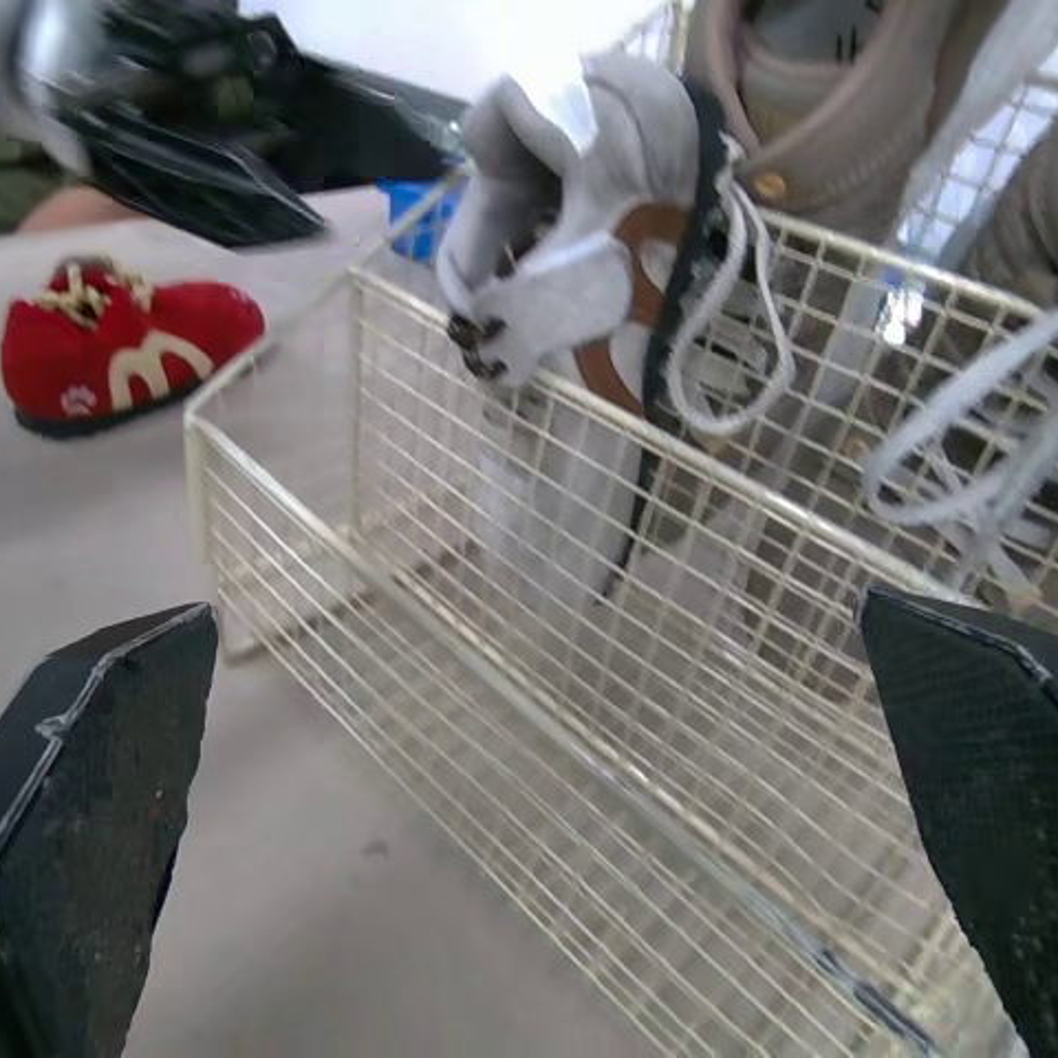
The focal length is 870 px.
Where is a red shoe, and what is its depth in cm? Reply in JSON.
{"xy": [109, 347], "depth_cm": 42.1}
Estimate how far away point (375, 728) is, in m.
0.302
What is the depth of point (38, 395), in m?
0.417
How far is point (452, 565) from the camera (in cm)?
36.7
